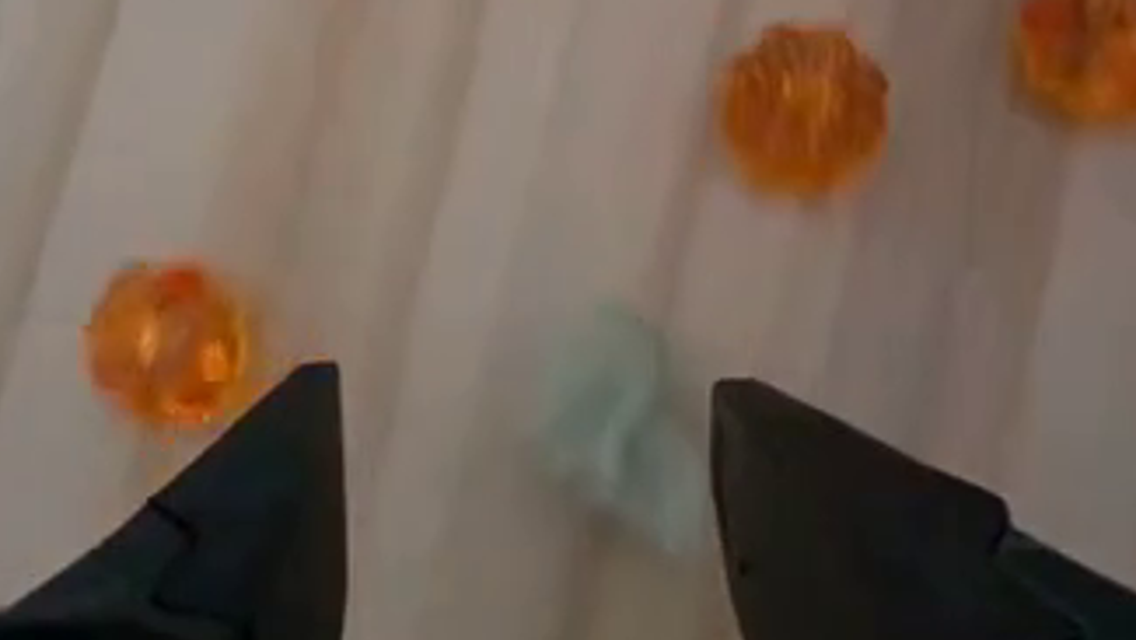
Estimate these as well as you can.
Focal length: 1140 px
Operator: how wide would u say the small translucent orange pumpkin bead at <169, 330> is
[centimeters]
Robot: 2.3 centimetres.
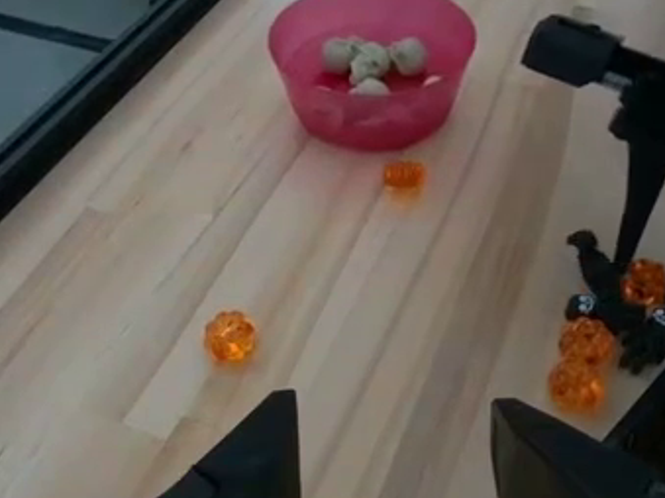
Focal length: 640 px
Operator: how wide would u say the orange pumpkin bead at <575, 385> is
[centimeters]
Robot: 2.2 centimetres.
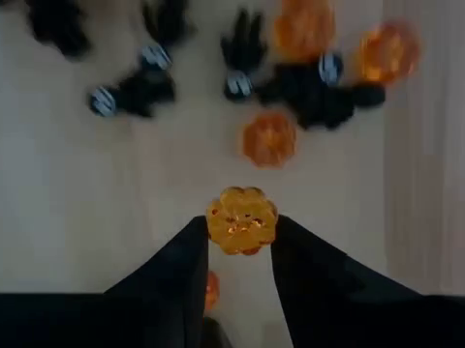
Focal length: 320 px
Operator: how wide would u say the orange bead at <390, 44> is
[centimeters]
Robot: 2.5 centimetres.
